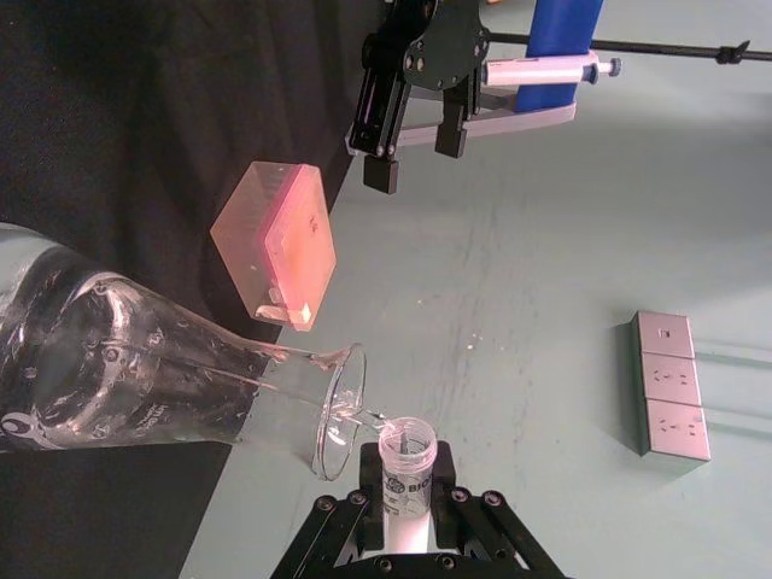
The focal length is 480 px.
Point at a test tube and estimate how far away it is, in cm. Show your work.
Pixel: (408, 439)
Edge pixels: (384, 485), (431, 485)
Span in pixels = 431 − 384 = 47 px
Real span ≈ 1.5 cm
Depth = focal length × real span / span in pixels = 480 × 1.5 / 47 = 15.3 cm
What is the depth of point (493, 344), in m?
0.843
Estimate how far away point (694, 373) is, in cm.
76.7
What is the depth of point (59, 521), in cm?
24.0
